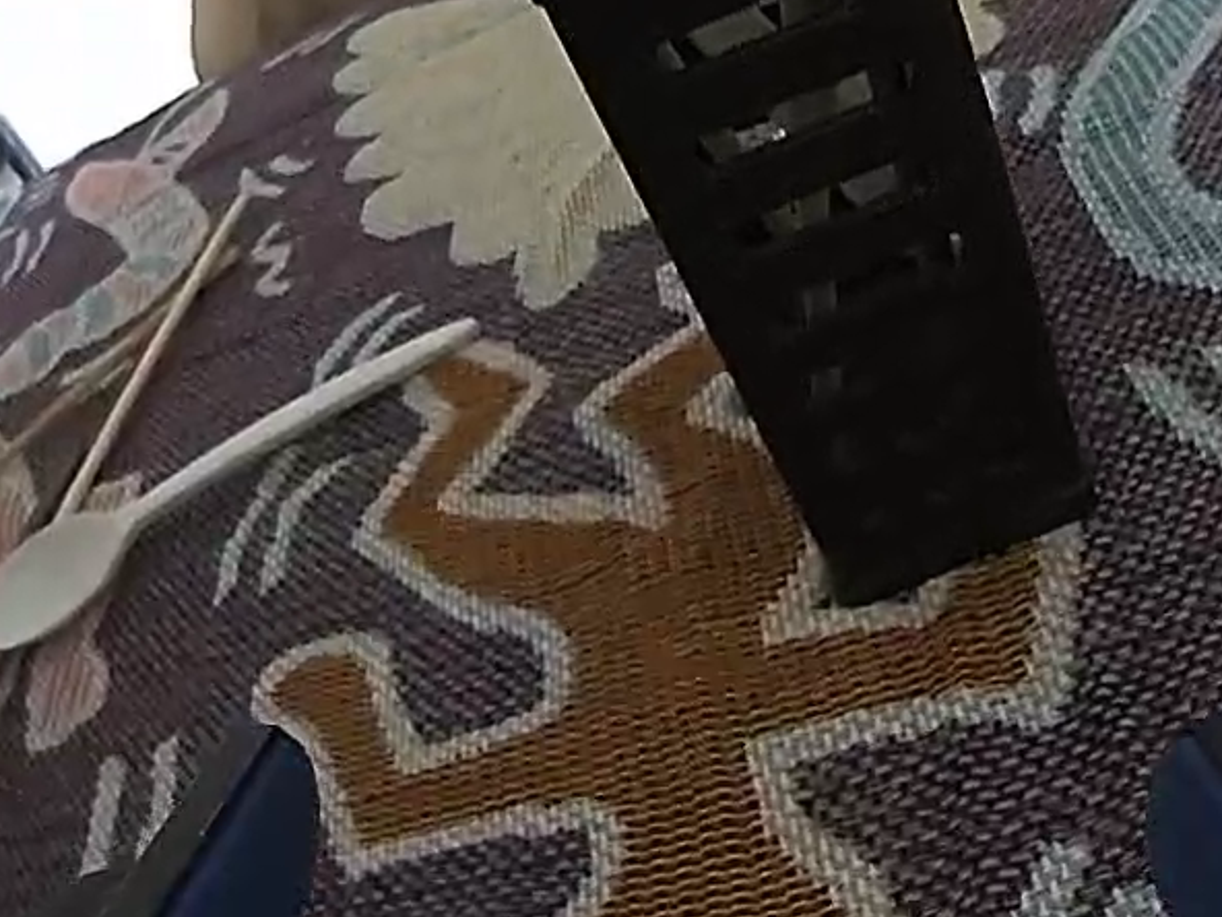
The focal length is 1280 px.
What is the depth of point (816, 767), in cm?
18.8
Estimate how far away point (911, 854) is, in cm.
17.2
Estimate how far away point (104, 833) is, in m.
0.231
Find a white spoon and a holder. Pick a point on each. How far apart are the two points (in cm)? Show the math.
White spoon: at (50, 583), depth ≈ 28.8 cm
Holder: at (762, 23), depth ≈ 14.1 cm
Offset in the image plane ≈ 19.7 cm
Depth offset = 28.8 - 14.1 = 14.7 cm
Distance = √(offset in the image plane² + depth offset²) = √(19.7² + 14.7²) = 24.6 cm
